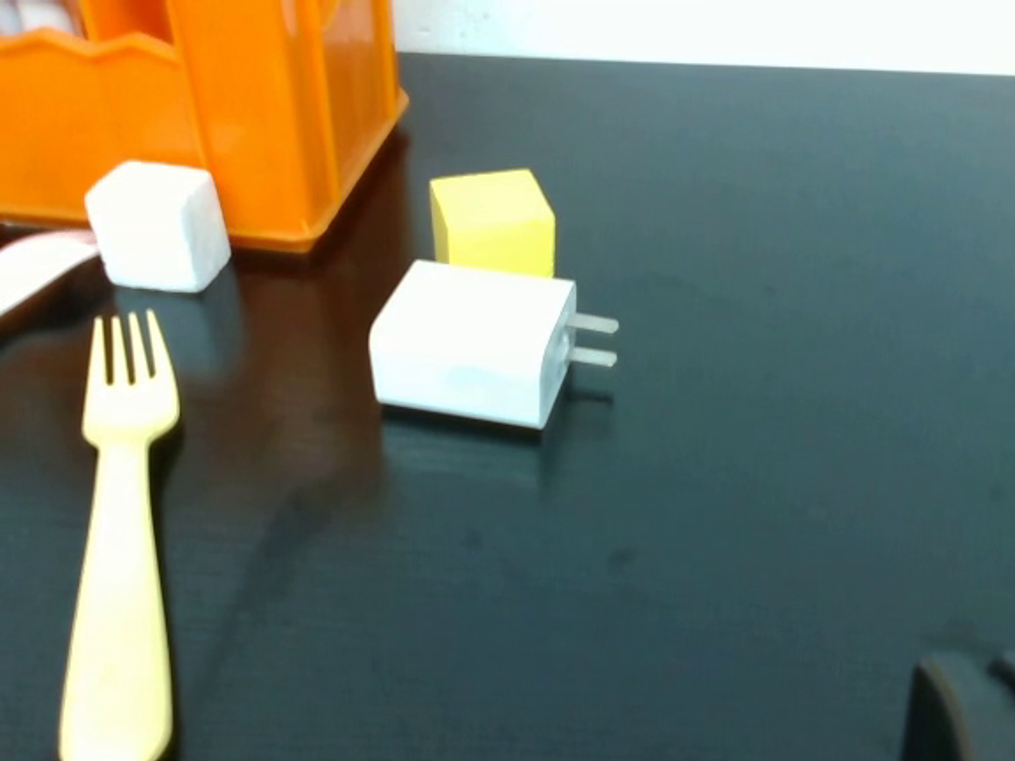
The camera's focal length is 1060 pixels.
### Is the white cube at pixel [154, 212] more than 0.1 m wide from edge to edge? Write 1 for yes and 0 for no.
0

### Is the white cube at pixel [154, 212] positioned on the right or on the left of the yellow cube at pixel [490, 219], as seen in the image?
left

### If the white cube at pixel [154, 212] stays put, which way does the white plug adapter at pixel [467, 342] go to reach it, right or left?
left

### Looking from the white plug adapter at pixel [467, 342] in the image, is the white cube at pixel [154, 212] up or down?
up

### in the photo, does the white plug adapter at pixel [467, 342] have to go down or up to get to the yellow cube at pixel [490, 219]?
up

